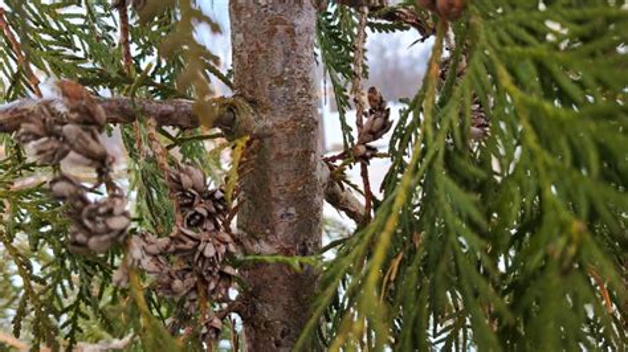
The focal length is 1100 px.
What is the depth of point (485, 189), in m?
0.20
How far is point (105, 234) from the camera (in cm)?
19.8
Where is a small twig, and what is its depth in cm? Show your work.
Pixel: (362, 105)
Opposite edges: (359, 9), (365, 221)
Apparent span = √((365 − 359)² + (221 − 9)²) = 212 px
True span ≈ 5.2 cm
Distance = focal length × true span ÷ apparent span = 1100 × 5.2 ÷ 212 = 27.0 cm
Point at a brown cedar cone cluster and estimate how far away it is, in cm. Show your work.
Pixel: (190, 249)
Opposite edges: (192, 167), (202, 336)
Apparent span = √((202 − 192)² + (336 − 167)²) = 169 px
True span ≈ 3.5 cm
Distance = focal length × true span ÷ apparent span = 1100 × 3.5 ÷ 169 = 22.8 cm
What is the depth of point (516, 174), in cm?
18.3
